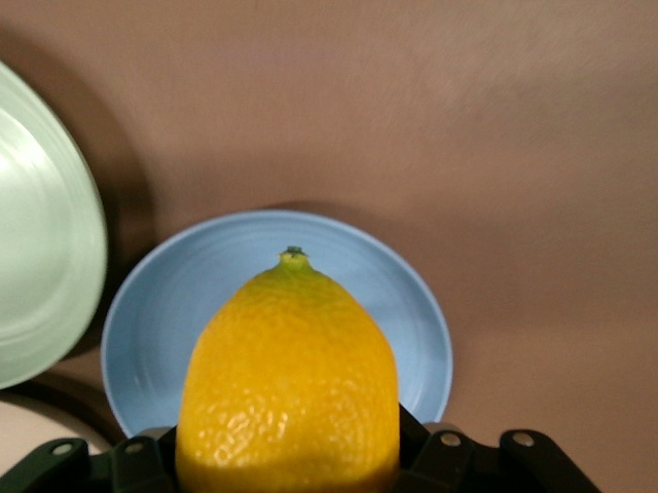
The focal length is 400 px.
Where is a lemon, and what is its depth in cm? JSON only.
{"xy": [289, 406], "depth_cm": 8.6}
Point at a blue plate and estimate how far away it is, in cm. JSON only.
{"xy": [162, 305], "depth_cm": 22.3}
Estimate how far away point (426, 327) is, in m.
0.223
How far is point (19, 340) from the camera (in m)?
0.231
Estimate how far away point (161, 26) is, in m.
0.193
